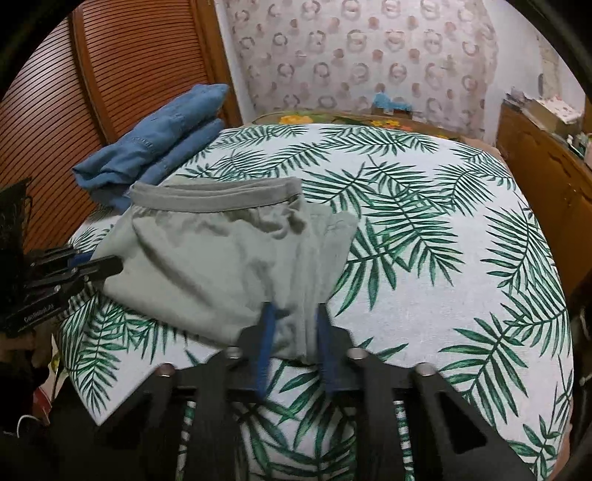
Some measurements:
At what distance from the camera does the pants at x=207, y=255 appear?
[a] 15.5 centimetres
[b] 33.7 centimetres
a
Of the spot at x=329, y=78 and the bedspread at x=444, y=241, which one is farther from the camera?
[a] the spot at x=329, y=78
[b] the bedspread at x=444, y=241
a
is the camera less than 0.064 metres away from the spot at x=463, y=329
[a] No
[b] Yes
a
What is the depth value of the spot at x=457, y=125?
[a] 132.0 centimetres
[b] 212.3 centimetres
a
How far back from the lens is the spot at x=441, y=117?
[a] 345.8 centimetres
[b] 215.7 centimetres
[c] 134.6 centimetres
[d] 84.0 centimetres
c
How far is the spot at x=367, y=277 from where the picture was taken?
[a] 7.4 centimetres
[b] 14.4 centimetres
b
